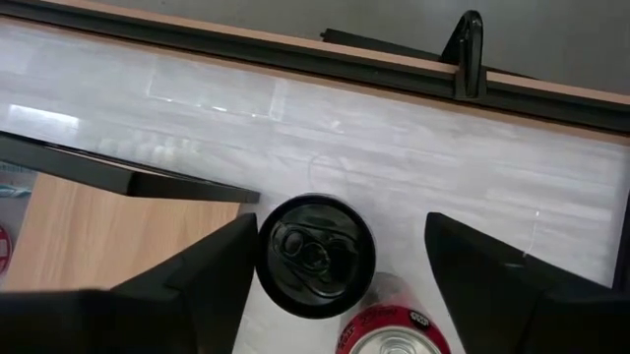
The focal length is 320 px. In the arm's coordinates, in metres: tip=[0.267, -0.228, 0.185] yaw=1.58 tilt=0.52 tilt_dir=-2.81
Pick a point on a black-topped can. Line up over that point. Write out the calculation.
Black-topped can: pixel (316, 264)
Where the gripper would land: (352, 229)
Offset right in the picture: about -0.016 m
Offset up in the picture: about -0.016 m
Picture right, in the arm's axes = (cos(yaw), sin(yaw)) = (cos(1.58), sin(1.58)) = (-0.009, 1.000)
Picture up, in the arm's axes = (-sin(yaw), cos(yaw)) = (-1.000, -0.009)
Move = offset right * picture right + offset up * picture up = -0.016 * (-0.009, 1.000) + (-0.016) * (-1.000, -0.009) = (0.016, -0.016) m
Target = tip + move = (0.267, -0.228) + (0.016, -0.016) = (0.283, -0.244) m
Distance to move = sqrt(0.016^2 + (-0.016)^2) = 0.023 m
Lined up before moving (within 0.02 m)? 0.023 >= 0.02, so no
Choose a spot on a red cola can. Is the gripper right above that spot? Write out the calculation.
Red cola can: pixel (390, 327)
Where the gripper would land: (352, 229)
Offset right in the picture: about 0.017 m
Offset up in the picture: about -0.054 m
Picture right, in the arm's axes = (cos(yaw), sin(yaw)) = (cos(1.58), sin(1.58)) = (-0.009, 1.000)
Picture up, in the arm's axes = (-sin(yaw), cos(yaw)) = (-1.000, -0.009)
Move = offset right * picture right + offset up * picture up = 0.017 * (-0.009, 1.000) + (-0.054) * (-1.000, -0.009) = (0.054, 0.017) m
Target = tip + move = (0.267, -0.228) + (0.054, 0.017) = (0.321, -0.211) m
Distance to move = sqrt(0.054^2 + 0.017^2) = 0.057 m
Lined up (within 0.02 m)? 0.057 >= 0.02, so no
